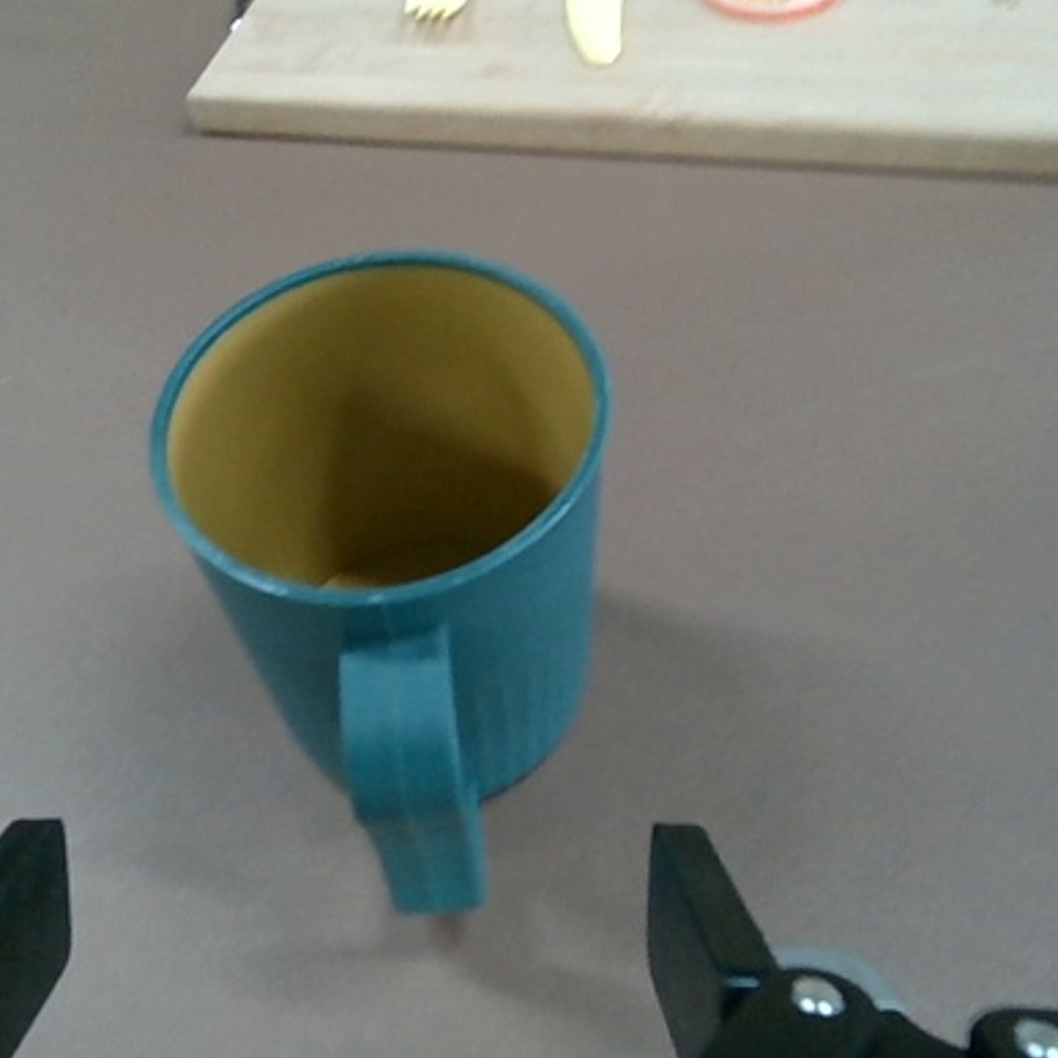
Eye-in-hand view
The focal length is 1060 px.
### With a close-up lens at one fixed working distance, which of the handle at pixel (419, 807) or the ribbed teal mug would take less scanning to image completely?
the handle

### With y pointing up, when moving the mouse from the handle to the ribbed teal mug, is the vertical offset negative or positive?
positive

